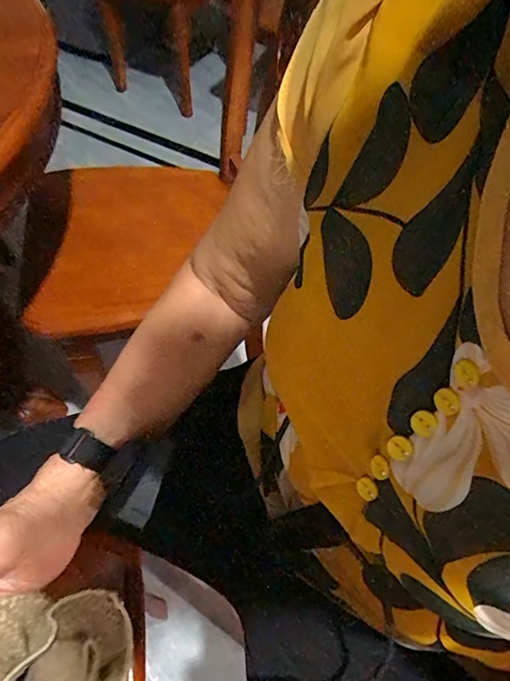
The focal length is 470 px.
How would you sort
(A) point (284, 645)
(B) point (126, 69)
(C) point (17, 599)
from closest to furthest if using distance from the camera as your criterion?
(C) point (17, 599) → (A) point (284, 645) → (B) point (126, 69)

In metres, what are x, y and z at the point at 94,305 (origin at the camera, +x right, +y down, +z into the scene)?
(-0.269, -0.057, 0.822)

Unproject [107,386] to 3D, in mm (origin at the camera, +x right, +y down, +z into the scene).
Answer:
(-118, 38, 390)

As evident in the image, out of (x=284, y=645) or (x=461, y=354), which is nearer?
(x=461, y=354)

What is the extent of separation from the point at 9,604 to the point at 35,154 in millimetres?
513

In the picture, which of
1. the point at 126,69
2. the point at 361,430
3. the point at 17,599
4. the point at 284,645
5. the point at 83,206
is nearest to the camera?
the point at 361,430

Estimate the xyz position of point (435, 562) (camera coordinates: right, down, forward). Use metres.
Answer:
(0.089, 0.109, 0.223)

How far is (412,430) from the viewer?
0.23m

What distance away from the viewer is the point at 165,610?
91.1 cm

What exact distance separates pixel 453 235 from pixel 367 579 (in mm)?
255

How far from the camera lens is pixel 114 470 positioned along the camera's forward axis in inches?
14.40

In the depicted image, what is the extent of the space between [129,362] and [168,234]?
0.63m

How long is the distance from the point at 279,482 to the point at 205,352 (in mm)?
137

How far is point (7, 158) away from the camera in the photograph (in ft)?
1.84

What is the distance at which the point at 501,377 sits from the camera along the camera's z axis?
0.18 metres

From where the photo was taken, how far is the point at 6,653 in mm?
350

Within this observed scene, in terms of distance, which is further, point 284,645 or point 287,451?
point 284,645

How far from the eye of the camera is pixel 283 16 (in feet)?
2.38

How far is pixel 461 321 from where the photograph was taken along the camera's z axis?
0.20 m

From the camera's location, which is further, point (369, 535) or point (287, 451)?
point (287, 451)

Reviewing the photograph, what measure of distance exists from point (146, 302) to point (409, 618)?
648 millimetres

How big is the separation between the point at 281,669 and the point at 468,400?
1.174ft

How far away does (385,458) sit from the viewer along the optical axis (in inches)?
9.39
